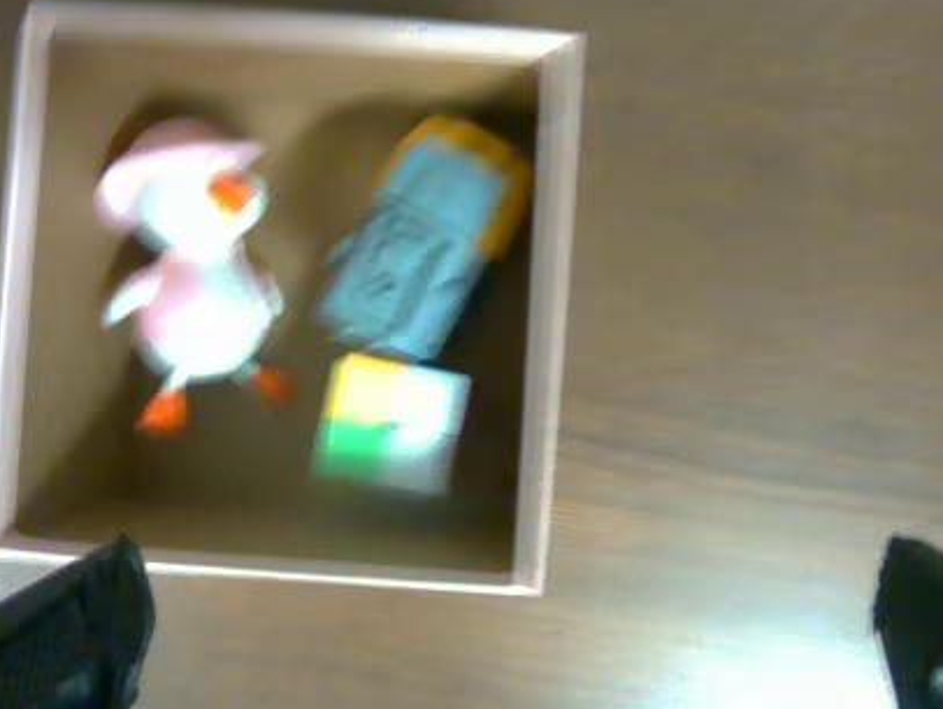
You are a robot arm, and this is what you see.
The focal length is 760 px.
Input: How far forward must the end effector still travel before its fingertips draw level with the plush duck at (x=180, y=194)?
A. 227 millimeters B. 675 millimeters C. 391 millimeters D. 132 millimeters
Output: A
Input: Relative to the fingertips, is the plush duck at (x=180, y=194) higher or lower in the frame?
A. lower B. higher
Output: B
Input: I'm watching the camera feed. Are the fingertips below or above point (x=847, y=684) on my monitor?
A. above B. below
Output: A
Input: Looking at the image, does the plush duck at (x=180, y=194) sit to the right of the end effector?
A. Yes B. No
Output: B
